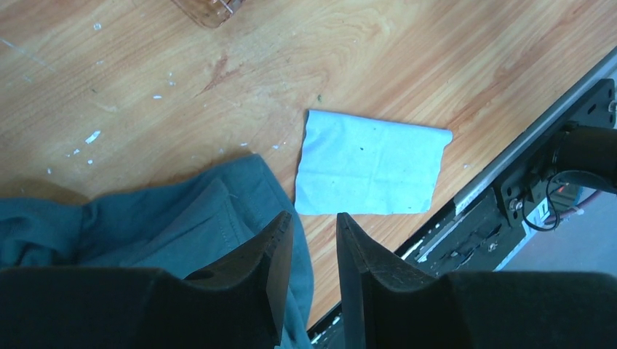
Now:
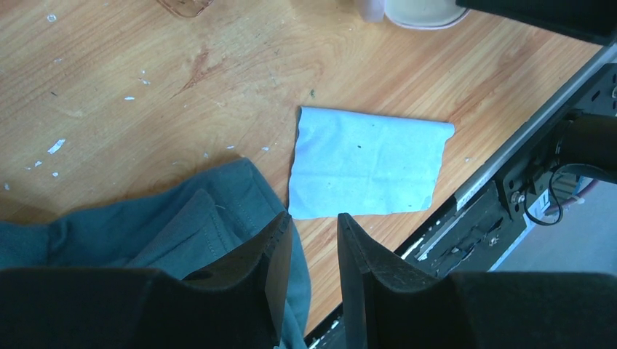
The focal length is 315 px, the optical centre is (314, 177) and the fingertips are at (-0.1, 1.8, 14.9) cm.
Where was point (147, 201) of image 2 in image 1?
[167, 190]
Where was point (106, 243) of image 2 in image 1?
[130, 226]
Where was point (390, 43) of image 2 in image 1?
[391, 54]
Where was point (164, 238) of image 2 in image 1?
[180, 223]
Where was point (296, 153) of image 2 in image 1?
[303, 152]
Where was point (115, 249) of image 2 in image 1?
[137, 231]
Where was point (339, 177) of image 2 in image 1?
[342, 176]
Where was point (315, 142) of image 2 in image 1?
[320, 142]
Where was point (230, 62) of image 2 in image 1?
[246, 67]
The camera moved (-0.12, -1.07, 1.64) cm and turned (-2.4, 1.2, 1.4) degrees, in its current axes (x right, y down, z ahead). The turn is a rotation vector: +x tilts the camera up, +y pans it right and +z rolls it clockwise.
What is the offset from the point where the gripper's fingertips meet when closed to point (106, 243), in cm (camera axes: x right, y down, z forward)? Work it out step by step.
In image 1: (130, 226)
Lens distortion: small
With the camera's turn undone = (130, 226) rotated by (2.4, -1.2, -1.4) degrees = (123, 218)
Shift in y = 218 - 243 = -25 px
Pixels from centre = 218 - 177 = 41 px
Depth = (focal length · move down - pixels from centre · move ahead) / shift = (315 · (-1.07) - 41 · 1.64) / (-25) = (-337.05 - 67.24) / (-25) = -404.29 / (-25) = 16.2 cm
Right of the camera = (x - centre x) · depth / focal length = (106 - 314) · 16.2 / 315 = -10.7 cm
Down from the camera = (y - centre y) · depth / focal length = (243 - 177) · 16.2 / 315 = 3.4 cm
Offset = (right, down, depth) - fingertips = (-10.7, 3.4, 16.2) - (-0.1, 1.8, 14.9) = (-10.6, 1.6, 1.3) cm
Would closing now pinch that exact spot? no
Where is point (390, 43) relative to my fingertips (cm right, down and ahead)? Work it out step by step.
In image 1: (391, 54)
Lens distortion: small
With the camera's turn undone = (391, 54) rotated by (2.4, -1.2, -1.4) degrees = (382, 37)
Shift in x = 382 - 390 = -8 px, too small to triangulate
Depth ≈ 20.7 cm
Right of the camera = (x - centre x) · depth / focal length = (390 - 314) · 20.7 / 315 = 5.0 cm
Down from the camera = (y - centre y) · depth / focal length = (43 - 177) · 20.7 / 315 = -8.8 cm
Offset = (right, down, depth) - fingertips = (5.0, -8.8, 20.7) - (-0.1, 1.8, 14.9) = (5.1, -10.6, 5.8) cm
Would closing now pinch that exact spot? no
